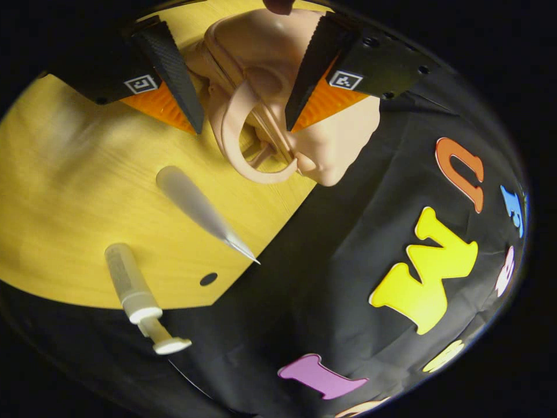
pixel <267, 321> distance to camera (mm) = 422
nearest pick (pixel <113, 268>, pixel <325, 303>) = pixel <113, 268>
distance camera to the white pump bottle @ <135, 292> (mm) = 144
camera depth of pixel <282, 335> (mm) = 391
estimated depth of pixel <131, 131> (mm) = 136
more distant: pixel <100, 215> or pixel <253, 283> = pixel <253, 283>
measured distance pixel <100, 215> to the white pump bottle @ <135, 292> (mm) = 120
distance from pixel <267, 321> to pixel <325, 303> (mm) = 169
